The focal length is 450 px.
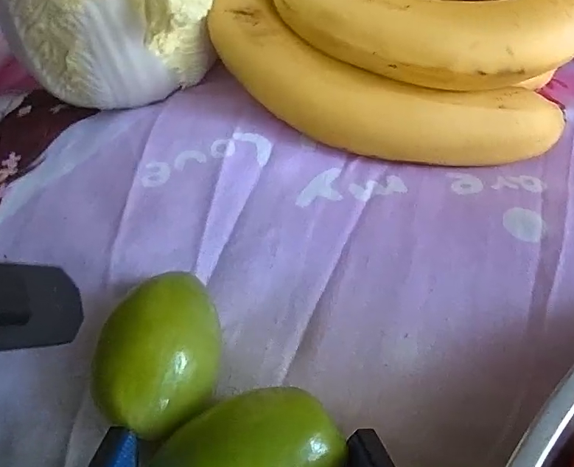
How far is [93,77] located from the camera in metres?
0.187

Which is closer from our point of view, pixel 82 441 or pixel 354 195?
pixel 82 441

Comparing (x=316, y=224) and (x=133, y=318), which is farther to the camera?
(x=316, y=224)

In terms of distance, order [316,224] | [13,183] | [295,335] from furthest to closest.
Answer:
1. [13,183]
2. [316,224]
3. [295,335]

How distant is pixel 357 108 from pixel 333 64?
0.021 metres

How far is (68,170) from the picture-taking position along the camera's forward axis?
19.8 cm

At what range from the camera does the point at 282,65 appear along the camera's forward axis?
18.0 centimetres

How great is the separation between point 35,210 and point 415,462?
18.6 centimetres

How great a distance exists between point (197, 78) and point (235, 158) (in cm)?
6.2

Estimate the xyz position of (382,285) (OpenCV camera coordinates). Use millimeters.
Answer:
(33, 17, 152)

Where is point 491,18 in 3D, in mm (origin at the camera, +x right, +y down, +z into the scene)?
(83, -90, 156)

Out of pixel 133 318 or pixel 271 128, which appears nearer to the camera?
pixel 133 318

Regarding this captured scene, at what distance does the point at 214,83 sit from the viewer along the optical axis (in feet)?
0.735

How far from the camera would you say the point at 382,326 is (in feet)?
0.469

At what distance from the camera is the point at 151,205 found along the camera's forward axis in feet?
0.582

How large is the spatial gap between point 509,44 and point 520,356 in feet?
0.385

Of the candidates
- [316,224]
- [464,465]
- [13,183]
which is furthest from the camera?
[13,183]

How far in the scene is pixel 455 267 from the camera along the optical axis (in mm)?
154

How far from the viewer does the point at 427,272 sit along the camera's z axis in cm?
15.4

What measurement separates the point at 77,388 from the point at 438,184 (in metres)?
0.159

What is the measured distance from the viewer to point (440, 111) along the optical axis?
0.577ft

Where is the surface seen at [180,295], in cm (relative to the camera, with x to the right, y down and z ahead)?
(-3.1, 1.8, 12.9)

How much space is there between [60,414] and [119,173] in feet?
0.350
